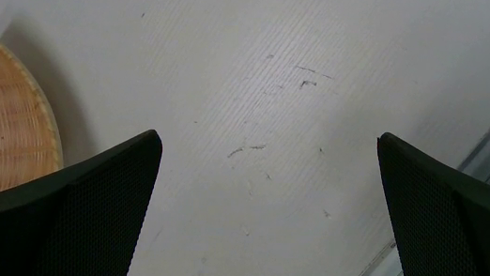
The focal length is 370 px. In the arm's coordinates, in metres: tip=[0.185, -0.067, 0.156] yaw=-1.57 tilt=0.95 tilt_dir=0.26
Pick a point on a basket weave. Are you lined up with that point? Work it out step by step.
Basket weave: pixel (22, 142)
Going straight down, the gripper lands at: (337, 124)
Error right in the image ≈ -0.320 m
Error up in the image ≈ -0.026 m
Image right, in the arm's axes = (cos(yaw), sin(yaw)) = (cos(-1.57), sin(-1.57)) = (0.001, -1.000)
Image up, in the arm's axes = (-sin(yaw), cos(yaw)) = (1.000, 0.001)
Move = error right * image right + error up * image up = -0.320 * (0.001, -1.000) + (-0.026) * (1.000, 0.001) = (-0.026, 0.320) m
New position = tip + move = (0.185, -0.067) + (-0.026, 0.320) = (0.159, 0.253) m
Length of the move = sqrt((-0.026)^2 + 0.320^2) = 0.321 m
Lined up (within 0.02 m)? 0.321 >= 0.02, so no
